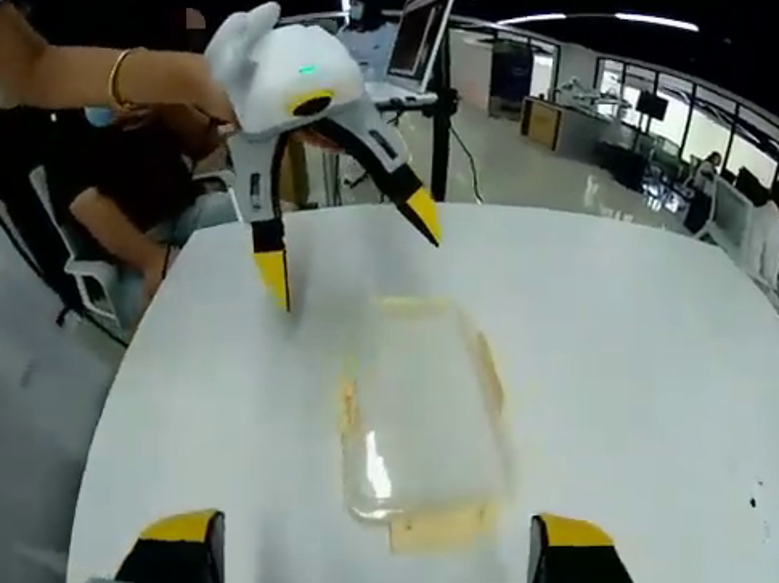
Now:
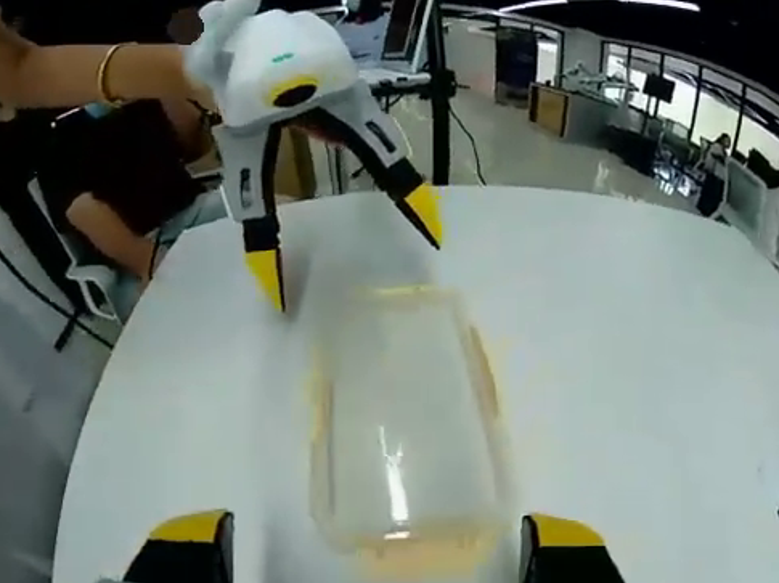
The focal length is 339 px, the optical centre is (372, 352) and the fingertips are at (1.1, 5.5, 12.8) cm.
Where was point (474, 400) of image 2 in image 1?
[481, 399]
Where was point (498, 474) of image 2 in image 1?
[503, 462]
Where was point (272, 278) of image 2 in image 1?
[279, 279]
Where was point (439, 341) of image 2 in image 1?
[445, 346]
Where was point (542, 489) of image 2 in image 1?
[544, 482]
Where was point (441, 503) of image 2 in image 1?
[451, 485]
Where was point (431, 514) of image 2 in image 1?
[444, 494]
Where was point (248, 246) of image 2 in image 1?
[256, 247]
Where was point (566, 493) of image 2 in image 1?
[567, 485]
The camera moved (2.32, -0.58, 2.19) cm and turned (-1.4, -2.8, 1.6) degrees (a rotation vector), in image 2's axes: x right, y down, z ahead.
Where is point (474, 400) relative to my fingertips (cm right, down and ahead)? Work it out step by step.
Match in image 1: (481, 399)
Lens distortion: small
Corrected for the turn = (481, 399) rotated by (1.4, 2.8, -1.6) degrees = (500, 388)
Disparity in x = 500 − 474 = 26 px
Pixels from centre = 500 − 372 = 128 px
Depth = (focal length × move right − pixels from centre × move ahead) / disparity = (339 × 2.32 − 128 × 2.19) / 26 = (786.48 − 280.32) / 26 = 506.16 / 26 = 19.5 cm
Right of the camera ≈ 6.1 cm
Down from the camera ≈ 2.9 cm
Offset = (right, down, depth) − fingertips = (6.1, 2.9, 19.5) − (1.1, 5.5, 12.8) = (5.0, -2.6, 6.7) cm
Would the fingertips close on that exact spot? no
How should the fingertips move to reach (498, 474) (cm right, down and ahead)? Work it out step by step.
Match in image 1: (503, 462)
Lens distortion: large, but it mostly cancels out here
Corrected for the turn = (503, 462) rotated by (1.4, 2.8, -1.6) degrees = (524, 451)
Disparity in x = 524 − 498 = 26 px
Pixels from centre = 524 − 372 = 152 px
Depth = (focal length × move right − pixels from centre × move ahead) / disparity = (339 × 2.32 − 152 × 2.19) / 26 = (786.48 − 332.88) / 26 = 453.6 / 26 = 17.4 cm
Right of the camera ≈ 7.2 cm
Down from the camera ≈ 6.9 cm
Offset = (right, down, depth) − fingertips = (7.2, 6.9, 17.4) − (1.1, 5.5, 12.8) = (6.1, 1.4, 4.6) cm
Would the fingertips close on that exact spot? no
